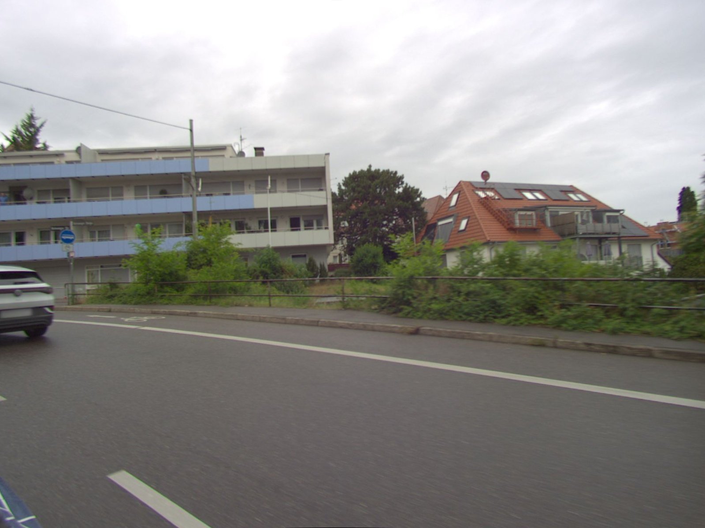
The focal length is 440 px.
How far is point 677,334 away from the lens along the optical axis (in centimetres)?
679

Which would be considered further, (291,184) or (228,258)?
(291,184)

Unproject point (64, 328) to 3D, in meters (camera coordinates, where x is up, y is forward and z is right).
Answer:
(-1.28, 8.72, -5.81)

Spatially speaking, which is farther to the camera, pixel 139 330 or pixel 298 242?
pixel 298 242

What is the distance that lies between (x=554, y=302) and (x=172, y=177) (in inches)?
1162

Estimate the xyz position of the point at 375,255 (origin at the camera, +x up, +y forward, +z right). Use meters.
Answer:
(0.65, 34.85, 1.79)

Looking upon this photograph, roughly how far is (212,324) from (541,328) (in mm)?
7636

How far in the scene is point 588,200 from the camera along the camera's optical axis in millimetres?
44666

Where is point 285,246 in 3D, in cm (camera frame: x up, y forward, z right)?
(124, 3130, -481)

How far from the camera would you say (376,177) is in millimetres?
47863

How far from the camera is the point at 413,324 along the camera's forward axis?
8901 millimetres

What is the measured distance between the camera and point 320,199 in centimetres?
3177

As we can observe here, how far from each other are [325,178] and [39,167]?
20.0m

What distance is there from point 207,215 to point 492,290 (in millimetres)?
27324

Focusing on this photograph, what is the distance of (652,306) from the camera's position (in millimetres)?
7639

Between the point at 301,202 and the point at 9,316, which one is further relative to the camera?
the point at 301,202

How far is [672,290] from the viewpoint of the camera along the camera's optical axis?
26.0 feet

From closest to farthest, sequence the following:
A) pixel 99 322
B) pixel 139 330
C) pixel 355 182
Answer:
pixel 139 330 < pixel 99 322 < pixel 355 182

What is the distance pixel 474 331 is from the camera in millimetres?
7973

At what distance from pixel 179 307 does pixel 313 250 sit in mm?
18957

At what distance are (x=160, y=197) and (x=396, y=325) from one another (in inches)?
1106

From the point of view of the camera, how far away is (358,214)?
46543 millimetres

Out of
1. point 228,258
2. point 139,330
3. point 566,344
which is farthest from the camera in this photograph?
point 228,258
